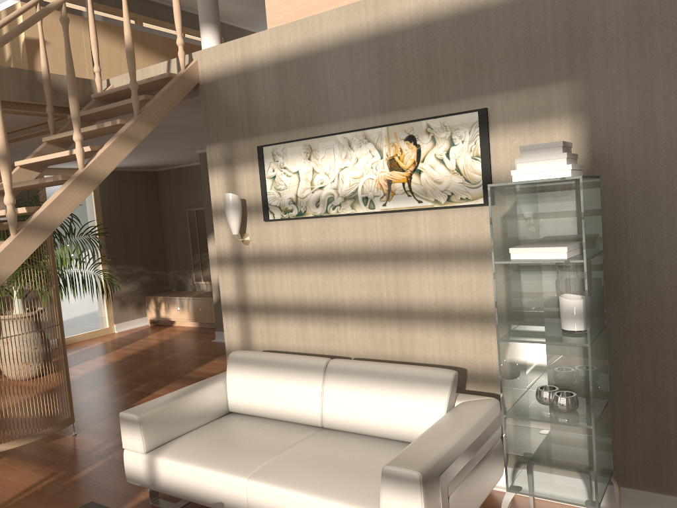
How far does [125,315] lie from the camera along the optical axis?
8.78 metres

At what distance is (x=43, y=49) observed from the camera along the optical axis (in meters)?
4.10

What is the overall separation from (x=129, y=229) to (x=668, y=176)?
308 inches

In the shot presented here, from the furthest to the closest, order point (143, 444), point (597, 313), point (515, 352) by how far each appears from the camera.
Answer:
point (143, 444) → point (515, 352) → point (597, 313)

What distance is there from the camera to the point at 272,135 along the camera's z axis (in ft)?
12.3

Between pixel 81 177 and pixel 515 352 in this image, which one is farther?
pixel 81 177

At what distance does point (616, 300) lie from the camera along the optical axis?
273cm

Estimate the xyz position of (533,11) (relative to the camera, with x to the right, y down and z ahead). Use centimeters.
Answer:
(93, -115, 279)

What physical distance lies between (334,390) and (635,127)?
1915mm

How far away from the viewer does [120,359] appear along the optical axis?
270 inches

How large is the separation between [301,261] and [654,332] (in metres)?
2.00

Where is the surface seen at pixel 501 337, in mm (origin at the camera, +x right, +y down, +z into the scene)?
(675, 344, 2430)

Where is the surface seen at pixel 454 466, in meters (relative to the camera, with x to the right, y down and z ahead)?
(0.47, 0.86, 2.36)

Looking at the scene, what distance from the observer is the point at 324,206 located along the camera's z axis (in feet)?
11.7

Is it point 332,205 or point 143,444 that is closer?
point 143,444

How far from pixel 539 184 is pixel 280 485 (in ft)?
5.70

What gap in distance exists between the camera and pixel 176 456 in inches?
116

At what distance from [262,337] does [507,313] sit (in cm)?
195

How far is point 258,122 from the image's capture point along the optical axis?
3.79 m

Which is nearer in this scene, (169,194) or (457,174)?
(457,174)

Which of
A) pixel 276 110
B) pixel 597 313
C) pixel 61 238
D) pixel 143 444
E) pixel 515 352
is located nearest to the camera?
pixel 597 313

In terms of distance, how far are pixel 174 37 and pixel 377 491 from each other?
18.7 feet

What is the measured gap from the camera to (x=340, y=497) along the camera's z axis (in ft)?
7.84
